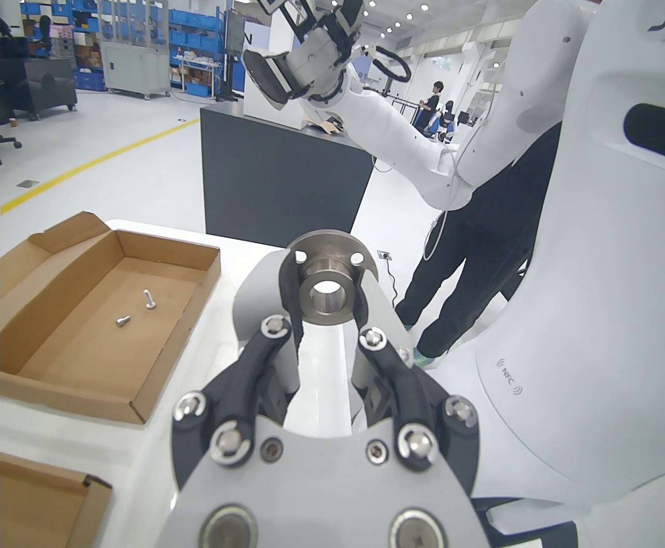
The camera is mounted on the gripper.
(1) So how far away from us is the spot at pixel (351,166) in this picture, in inches?
Solution: 42.8
(2) The flange near (325,247) or the spot at pixel (371,210), which one's closer?
Solution: flange near (325,247)
(3) what is distance of the spot at pixel (423,153) to the camera
[inches]
Solution: 18.9
(4) Which of these is closer to the viewer: the spot at pixel (211,93) or the spot at pixel (103,488)?
Solution: spot at pixel (103,488)
(5) Would you say the spot at pixel (470,107) or the spot at pixel (118,366) is farther from the camera?
Solution: spot at pixel (470,107)
